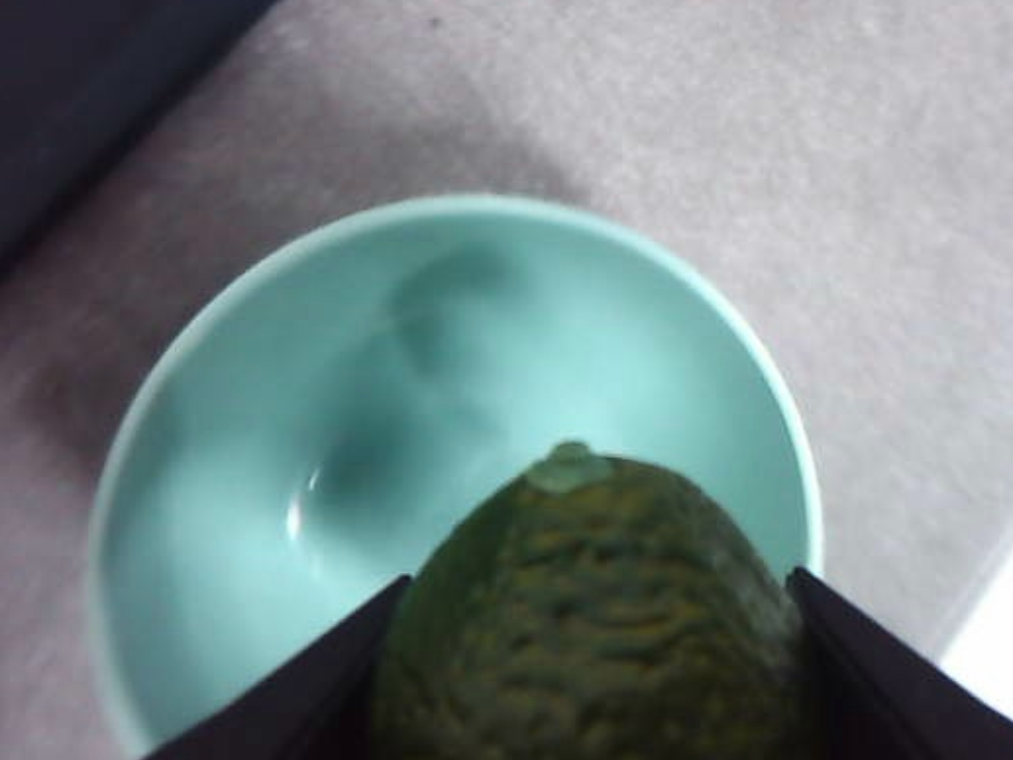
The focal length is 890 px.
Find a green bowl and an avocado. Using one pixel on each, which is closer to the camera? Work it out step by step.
Green bowl: at (401, 358), depth: about 18.7 cm
Avocado: at (593, 682), depth: about 8.5 cm
Comparison: 8.5 < 18.7
Closer to the camera: avocado
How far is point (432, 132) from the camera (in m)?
0.20
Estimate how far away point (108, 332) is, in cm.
18.4
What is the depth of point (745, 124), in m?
0.21
